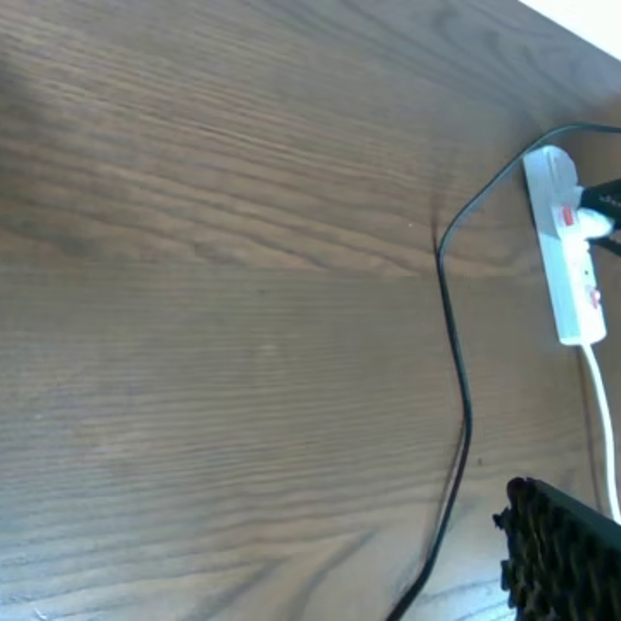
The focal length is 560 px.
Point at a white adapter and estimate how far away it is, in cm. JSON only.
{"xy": [566, 223], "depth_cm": 56.1}
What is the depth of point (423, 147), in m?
0.504
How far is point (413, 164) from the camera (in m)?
0.490
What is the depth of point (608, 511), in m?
0.567
